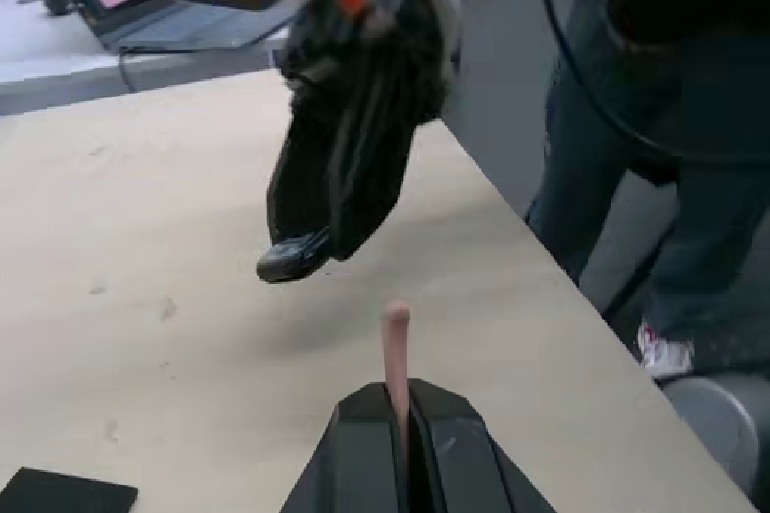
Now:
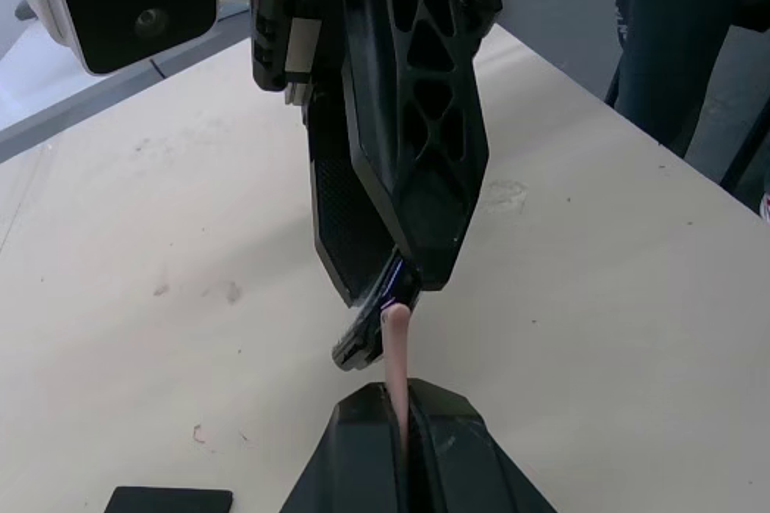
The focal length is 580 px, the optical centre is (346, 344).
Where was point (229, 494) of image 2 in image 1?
[135, 491]
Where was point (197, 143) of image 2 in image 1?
[155, 161]
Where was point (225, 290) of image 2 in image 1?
[161, 305]
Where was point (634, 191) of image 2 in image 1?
[529, 298]
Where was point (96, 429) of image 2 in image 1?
[4, 411]
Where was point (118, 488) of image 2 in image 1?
[22, 469]
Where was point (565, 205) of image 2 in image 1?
[473, 296]
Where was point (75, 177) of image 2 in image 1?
[21, 161]
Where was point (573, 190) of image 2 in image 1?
[482, 286]
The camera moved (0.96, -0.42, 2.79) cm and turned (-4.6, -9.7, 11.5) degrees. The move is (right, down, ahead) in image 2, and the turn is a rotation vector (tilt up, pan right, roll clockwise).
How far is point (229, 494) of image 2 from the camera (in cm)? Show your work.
Same point in image 1: (135, 491)
Lens distortion: small
Corrected for the turn = (135, 491) rotated by (4.6, 9.7, -11.5) degrees = (269, 465)
Parallax in x = 269 − 229 = 40 px
Pixels from centre = 269 − 346 = -77 px
Depth = (focal length × move right − pixels from centre × move ahead) ÷ parallax = (580 × 0.96 − (-77) × 2.79) ÷ 40 = (556.8 − (-214.83)) ÷ 40 = 771.63 ÷ 40 = 19.3 cm
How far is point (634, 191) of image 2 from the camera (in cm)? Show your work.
Same point in image 1: (529, 298)
Lens distortion: small
Corrected for the turn = (529, 298) rotated by (4.6, 9.7, -11.5) degrees = (627, 197)
Parallax in x = 627 − 634 = -7 px, too small to triangulate
Estimated depth ≈ 22.9 cm
